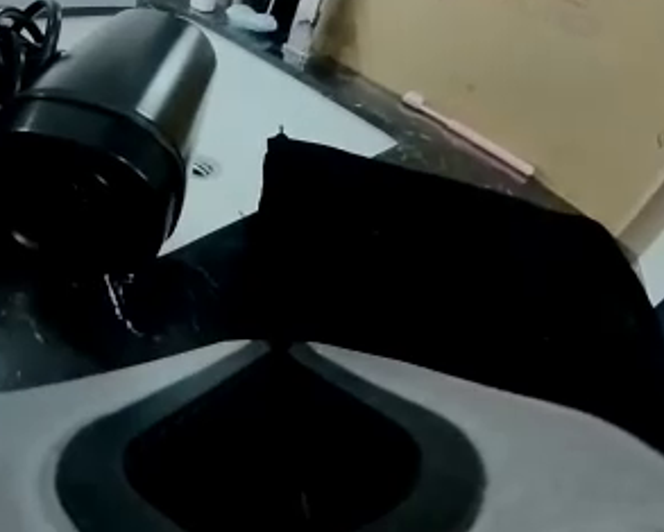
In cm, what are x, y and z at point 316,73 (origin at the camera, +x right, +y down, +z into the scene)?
(-1.5, -23.8, 38.1)

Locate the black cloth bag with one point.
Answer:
(474, 259)

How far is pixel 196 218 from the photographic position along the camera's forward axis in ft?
0.569

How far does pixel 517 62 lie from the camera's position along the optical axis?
0.303 metres

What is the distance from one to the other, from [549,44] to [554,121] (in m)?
0.082

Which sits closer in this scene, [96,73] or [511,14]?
[96,73]

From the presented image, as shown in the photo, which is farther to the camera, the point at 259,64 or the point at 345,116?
the point at 259,64

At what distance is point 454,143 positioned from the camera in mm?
358

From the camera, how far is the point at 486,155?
0.367 m

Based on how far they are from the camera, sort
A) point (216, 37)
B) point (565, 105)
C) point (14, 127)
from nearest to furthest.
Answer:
point (14, 127) < point (565, 105) < point (216, 37)

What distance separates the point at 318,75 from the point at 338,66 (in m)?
0.062

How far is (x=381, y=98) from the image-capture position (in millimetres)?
381

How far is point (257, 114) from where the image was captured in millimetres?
286

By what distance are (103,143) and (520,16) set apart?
38.8 cm

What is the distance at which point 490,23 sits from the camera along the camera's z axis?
0.293m

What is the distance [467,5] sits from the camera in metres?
0.293

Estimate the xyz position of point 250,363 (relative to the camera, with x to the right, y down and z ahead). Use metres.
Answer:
(-0.024, 0.030, 0.104)

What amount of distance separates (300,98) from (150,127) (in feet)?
0.917
